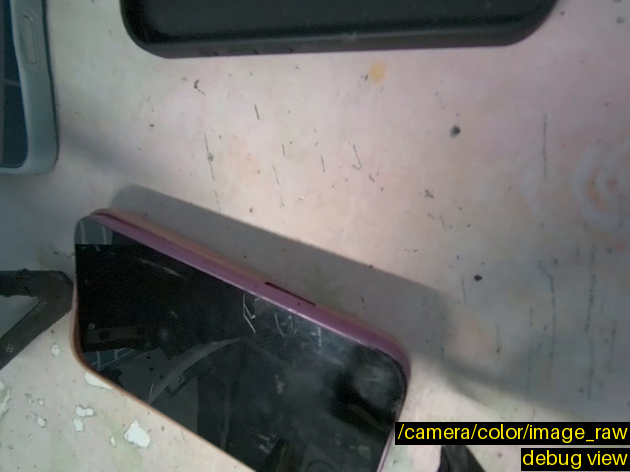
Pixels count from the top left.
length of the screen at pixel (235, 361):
0.148 m
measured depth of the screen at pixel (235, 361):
0.124 m
